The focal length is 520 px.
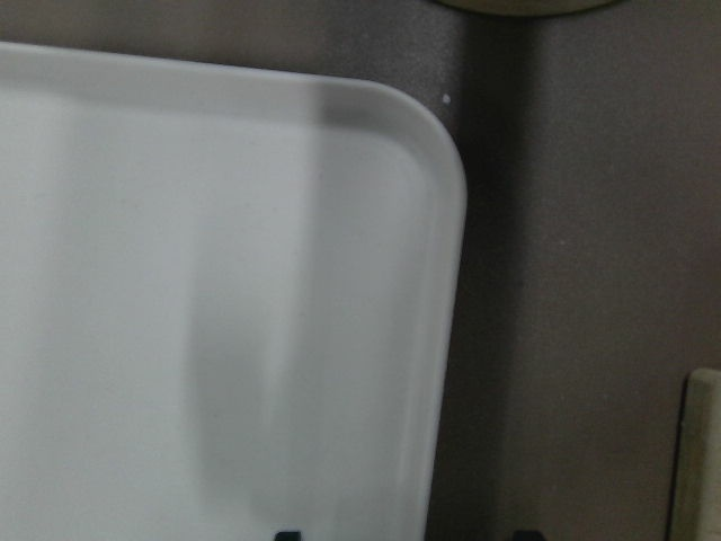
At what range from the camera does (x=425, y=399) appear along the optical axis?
157 millimetres

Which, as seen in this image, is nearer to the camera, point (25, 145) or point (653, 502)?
point (653, 502)

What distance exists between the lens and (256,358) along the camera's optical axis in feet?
0.531

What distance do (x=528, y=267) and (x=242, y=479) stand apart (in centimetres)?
10.8

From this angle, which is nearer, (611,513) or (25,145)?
(611,513)

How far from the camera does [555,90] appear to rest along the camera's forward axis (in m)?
0.164

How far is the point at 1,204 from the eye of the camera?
17.3 cm

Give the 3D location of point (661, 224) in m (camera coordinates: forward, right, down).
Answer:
(0.157, 0.091, -0.013)

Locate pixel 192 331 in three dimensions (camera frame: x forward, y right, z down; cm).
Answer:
(16.4, -5.3, 2.0)

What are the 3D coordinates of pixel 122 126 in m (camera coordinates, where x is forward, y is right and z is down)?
(0.172, -0.079, -0.047)

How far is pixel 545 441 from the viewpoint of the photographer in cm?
15.4

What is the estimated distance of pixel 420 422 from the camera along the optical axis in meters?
0.157

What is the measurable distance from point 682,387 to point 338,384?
0.332ft

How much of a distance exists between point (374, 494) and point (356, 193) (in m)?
0.092

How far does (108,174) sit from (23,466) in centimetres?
9.7

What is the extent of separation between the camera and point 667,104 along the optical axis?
161 millimetres

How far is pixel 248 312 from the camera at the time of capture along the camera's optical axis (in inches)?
6.43

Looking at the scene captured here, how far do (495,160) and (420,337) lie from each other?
0.196ft

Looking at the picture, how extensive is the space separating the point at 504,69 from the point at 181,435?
0.153 meters

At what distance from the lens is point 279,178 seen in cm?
16.7
